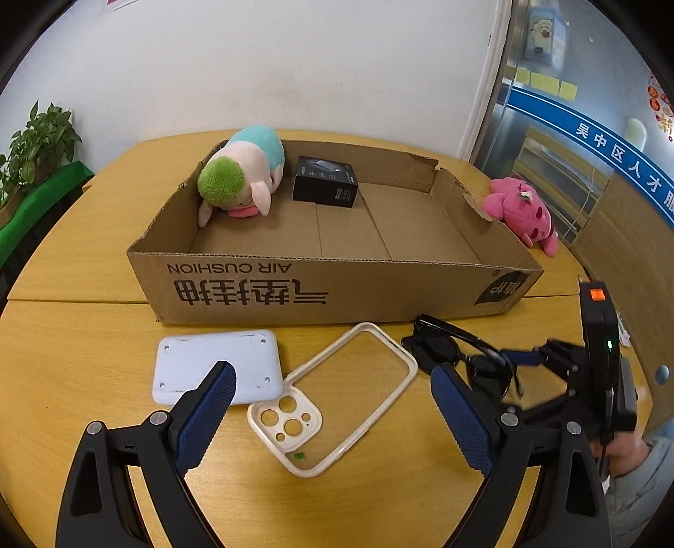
### For the phone case near 337,396 and the surface at 442,109, which is farther from the camera?
surface at 442,109

### Figure out whether the surface at 511,216 or the surface at 354,274 is nearer the camera.
surface at 354,274

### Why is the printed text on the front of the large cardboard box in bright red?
The text on the front of the cardboard box is black, not red.

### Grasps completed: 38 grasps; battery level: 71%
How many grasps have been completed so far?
38 grasps have been completed so far.

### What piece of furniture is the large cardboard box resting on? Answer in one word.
Table

### How far away from the viewer does the surface at 304,116 sit? [cm]
77

### Taking the surface at 383,489 as the closer one, how much farther is the surface at 147,250? [cm]
3

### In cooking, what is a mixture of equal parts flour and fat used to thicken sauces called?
A roux

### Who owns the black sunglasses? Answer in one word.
Unknown

